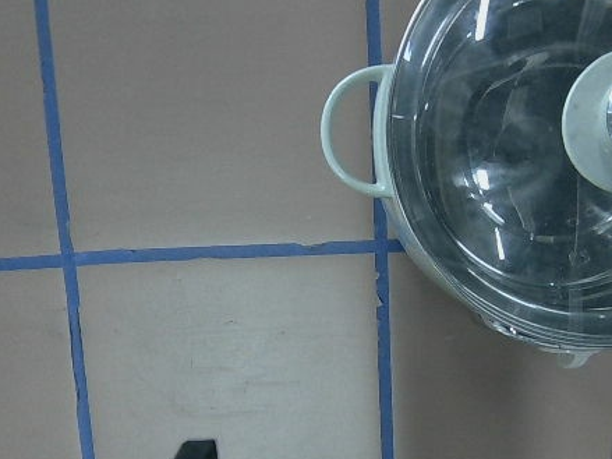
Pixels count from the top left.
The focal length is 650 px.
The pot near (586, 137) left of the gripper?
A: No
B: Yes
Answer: A
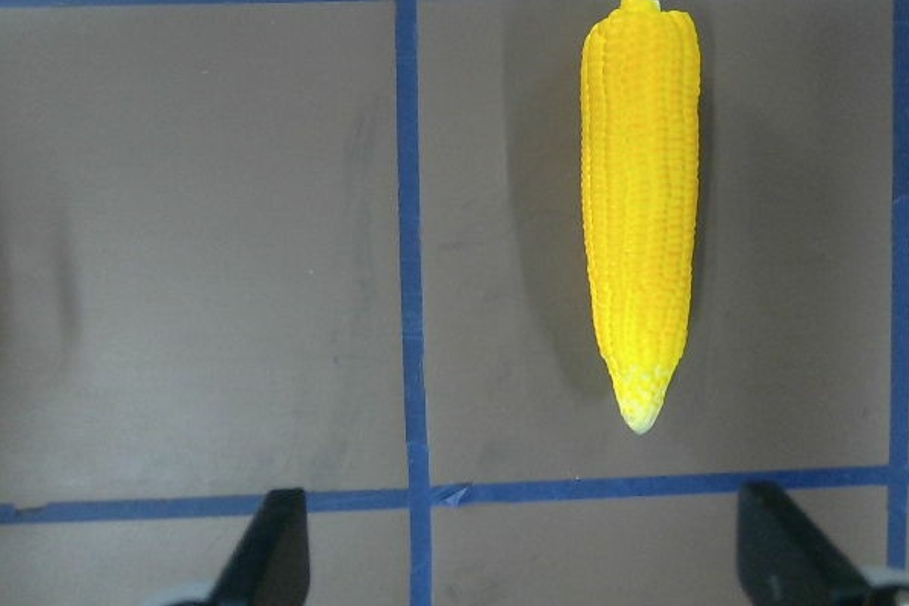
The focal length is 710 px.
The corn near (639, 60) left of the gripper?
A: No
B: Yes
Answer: A
